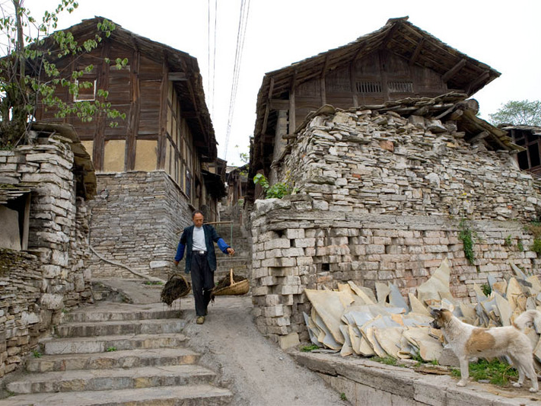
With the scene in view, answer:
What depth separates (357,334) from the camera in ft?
16.4

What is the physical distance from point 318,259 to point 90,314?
3.87 m

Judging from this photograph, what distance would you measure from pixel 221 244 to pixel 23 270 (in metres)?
2.77

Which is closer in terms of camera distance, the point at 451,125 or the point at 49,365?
the point at 49,365

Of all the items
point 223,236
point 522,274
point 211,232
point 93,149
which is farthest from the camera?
point 223,236

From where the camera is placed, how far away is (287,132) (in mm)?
11727

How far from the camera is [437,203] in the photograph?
24.3 ft

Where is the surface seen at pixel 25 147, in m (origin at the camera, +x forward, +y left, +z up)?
(5.66, 3.70, 0.84)

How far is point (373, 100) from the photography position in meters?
12.4

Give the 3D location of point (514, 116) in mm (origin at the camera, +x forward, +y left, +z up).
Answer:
(29797, -19441, 6841)

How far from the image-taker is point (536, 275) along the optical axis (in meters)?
8.09

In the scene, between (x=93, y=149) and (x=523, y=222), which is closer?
(x=523, y=222)

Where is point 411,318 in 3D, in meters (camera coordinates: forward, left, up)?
(5.29, -1.99, -1.62)

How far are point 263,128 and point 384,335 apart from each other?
9.09 m

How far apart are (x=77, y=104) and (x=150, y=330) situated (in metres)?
5.78

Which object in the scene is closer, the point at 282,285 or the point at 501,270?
the point at 282,285

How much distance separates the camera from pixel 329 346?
512 cm

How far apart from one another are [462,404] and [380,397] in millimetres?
968

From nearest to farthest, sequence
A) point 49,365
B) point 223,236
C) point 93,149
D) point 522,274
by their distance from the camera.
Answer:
point 49,365
point 522,274
point 93,149
point 223,236

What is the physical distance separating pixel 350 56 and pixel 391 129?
578 cm

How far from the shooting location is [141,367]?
490 centimetres

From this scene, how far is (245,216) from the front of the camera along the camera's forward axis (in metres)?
21.0

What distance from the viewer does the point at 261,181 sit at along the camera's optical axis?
7863 mm
